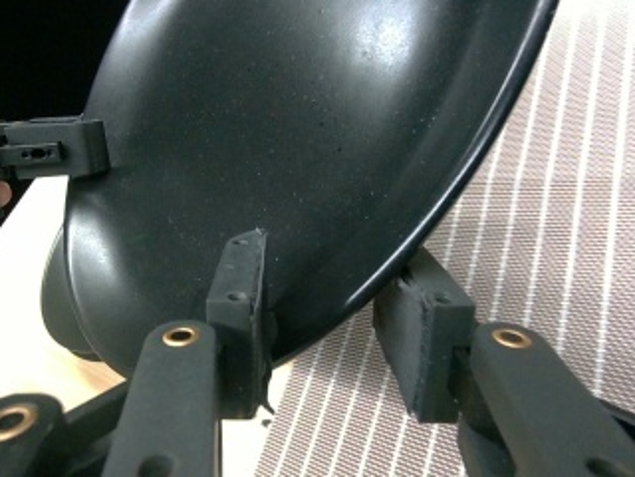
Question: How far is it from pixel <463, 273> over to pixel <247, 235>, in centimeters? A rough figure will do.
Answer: 14 cm

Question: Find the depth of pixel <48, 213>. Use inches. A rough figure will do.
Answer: 19 in

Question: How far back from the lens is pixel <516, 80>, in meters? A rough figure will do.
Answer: 0.07 m

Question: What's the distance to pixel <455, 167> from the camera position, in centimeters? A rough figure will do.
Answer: 8 cm

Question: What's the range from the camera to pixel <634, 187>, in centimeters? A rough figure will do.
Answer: 19 cm

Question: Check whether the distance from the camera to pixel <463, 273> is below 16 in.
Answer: yes

